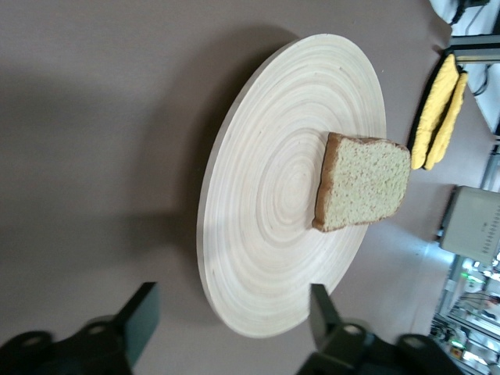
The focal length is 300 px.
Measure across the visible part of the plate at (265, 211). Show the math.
Actual size: about 28.6 cm
Edge pixels: (258, 338), (319, 34)
Apparent size = sqrt((319 - 258)^2 + (338 - 34)^2) = 310 px
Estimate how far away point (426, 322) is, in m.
1.495
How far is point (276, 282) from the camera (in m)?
0.341
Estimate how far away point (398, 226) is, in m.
0.706
